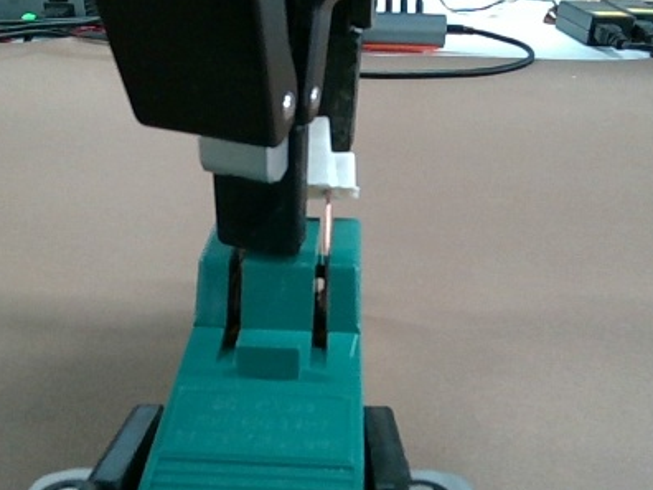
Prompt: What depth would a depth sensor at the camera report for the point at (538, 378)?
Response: 197 mm from the camera.

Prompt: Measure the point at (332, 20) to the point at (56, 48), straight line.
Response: approx 487 mm

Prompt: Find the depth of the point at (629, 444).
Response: 174 mm.

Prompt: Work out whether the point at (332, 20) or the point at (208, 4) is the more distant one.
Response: I'd go with the point at (332, 20).

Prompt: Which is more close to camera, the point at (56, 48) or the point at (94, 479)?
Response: The point at (94, 479) is closest.

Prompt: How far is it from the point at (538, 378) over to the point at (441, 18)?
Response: Straight line: 481 mm.

